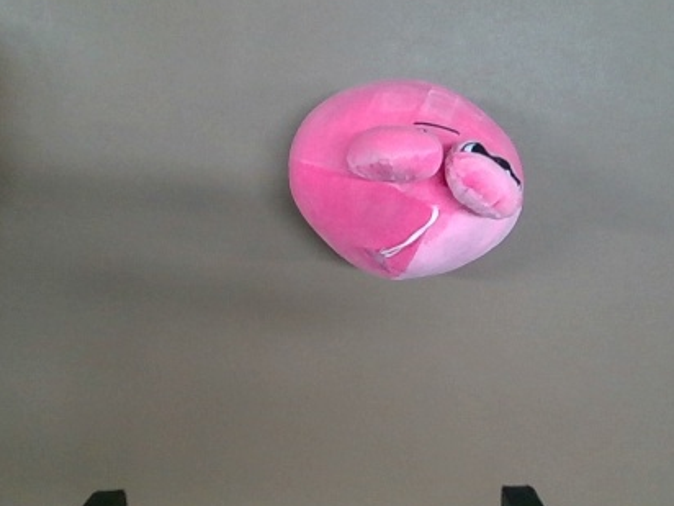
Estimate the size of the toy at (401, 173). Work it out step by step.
Actual size ~ 16.9 cm
Edges: (328, 100), (483, 255)
Apparent size = sqrt((483 - 328)**2 + (255 - 100)**2) = 219 px
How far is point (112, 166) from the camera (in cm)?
58.7
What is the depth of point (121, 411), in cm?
64.8
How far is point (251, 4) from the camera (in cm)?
54.7
